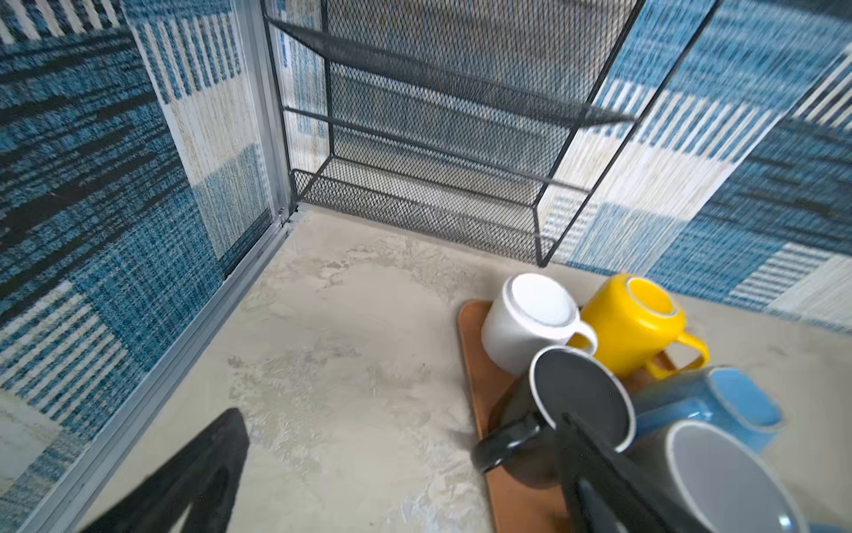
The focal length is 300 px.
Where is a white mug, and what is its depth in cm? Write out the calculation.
Location: (534, 315)
Endpoints: (482, 334), (578, 309)
Size in pixels = √((578 − 482)² + (334 − 309)²) = 99 px
Physical size ≈ 10.5 cm
Depth = focal length × physical size ÷ size in pixels = 300 × 10.5 ÷ 99 = 31.8 cm
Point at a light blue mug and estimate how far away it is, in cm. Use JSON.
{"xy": [714, 395], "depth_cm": 24.1}
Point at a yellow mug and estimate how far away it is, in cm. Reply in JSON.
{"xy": [631, 312], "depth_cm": 30.7}
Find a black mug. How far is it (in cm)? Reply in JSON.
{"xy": [566, 382], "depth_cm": 24.4}
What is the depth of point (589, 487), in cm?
7.9
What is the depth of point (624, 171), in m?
0.421
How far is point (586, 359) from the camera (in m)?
0.256
